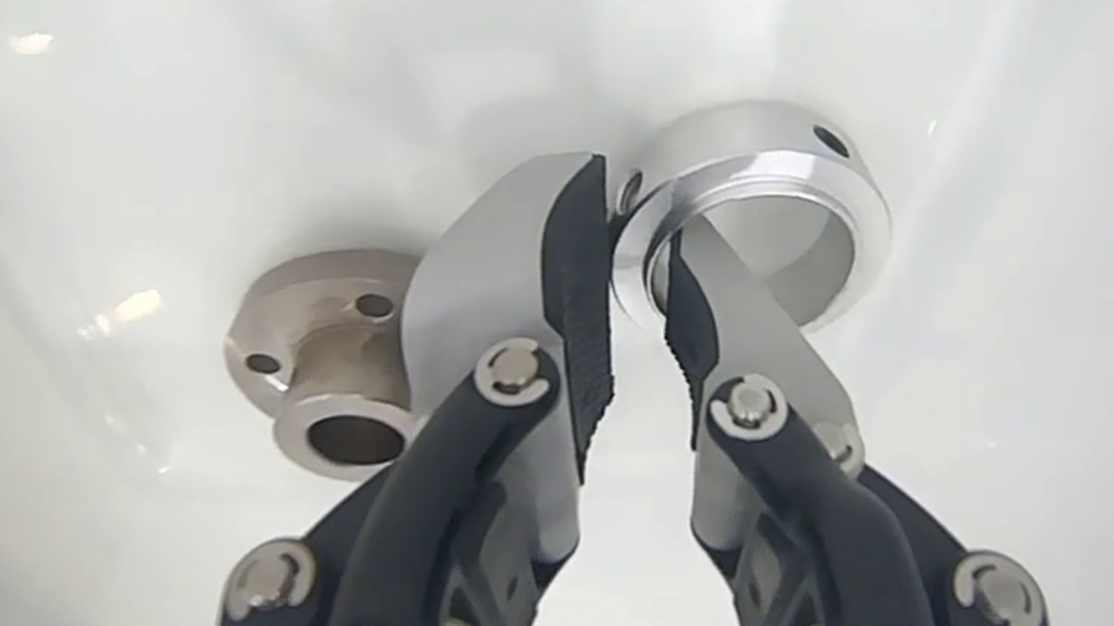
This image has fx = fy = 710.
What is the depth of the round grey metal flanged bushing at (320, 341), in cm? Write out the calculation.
Actual size ≈ 4.4 cm
Opposite edges: (320, 254), (320, 473)
Size in the image = 473 - 254 = 219 px
Depth = focal length * actual size / size in the image = 710 * 4.4 / 219 = 14.3 cm
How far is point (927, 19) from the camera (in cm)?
11.1
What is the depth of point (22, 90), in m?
0.11
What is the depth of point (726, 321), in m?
0.10
